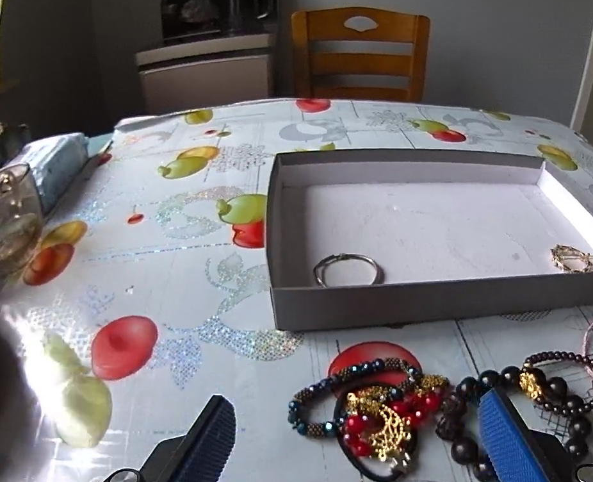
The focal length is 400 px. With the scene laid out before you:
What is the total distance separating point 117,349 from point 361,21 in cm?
120.2

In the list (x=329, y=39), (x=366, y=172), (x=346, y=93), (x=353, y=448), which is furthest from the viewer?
(x=346, y=93)

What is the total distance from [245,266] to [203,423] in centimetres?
20.9

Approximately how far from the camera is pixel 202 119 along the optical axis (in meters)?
0.596

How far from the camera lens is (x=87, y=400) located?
0.208 m

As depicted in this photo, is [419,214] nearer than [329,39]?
Yes

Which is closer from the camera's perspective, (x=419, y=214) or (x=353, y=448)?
(x=353, y=448)

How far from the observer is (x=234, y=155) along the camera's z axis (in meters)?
0.473

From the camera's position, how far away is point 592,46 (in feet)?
3.944

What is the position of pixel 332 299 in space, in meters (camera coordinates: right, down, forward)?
(0.021, 0.033, 0.224)

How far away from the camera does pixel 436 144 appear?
19.16 inches

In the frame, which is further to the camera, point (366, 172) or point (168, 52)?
point (168, 52)

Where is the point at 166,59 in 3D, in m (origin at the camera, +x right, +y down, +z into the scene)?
(-0.390, -0.533, 1.023)

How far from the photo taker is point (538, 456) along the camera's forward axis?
0.220ft

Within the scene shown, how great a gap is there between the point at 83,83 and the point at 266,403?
1461mm

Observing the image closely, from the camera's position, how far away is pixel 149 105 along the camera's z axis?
3.585 feet

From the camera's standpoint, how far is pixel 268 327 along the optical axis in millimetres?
250

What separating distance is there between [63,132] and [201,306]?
117.9 centimetres

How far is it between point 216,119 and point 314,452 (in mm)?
522

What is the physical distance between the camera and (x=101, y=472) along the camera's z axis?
170 millimetres

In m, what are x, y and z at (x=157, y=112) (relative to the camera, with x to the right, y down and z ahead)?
(-0.428, -0.396, 1.108)

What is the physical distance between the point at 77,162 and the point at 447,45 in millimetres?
1361

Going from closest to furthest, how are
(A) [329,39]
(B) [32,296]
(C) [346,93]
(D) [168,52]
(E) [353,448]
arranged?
(E) [353,448], (B) [32,296], (D) [168,52], (A) [329,39], (C) [346,93]
